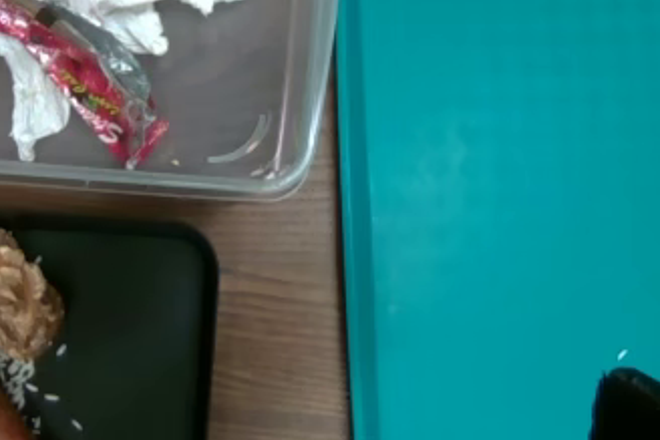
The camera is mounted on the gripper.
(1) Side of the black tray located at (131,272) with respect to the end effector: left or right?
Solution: left
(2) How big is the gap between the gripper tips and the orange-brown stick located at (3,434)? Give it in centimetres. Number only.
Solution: 27.5
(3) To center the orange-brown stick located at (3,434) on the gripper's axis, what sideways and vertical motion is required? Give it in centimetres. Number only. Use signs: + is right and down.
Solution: -13.5, 18.4
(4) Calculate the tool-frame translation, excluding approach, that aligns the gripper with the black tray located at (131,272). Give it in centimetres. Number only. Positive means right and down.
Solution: -8.0, 13.1
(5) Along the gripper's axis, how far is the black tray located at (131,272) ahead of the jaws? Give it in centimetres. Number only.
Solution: 21.3
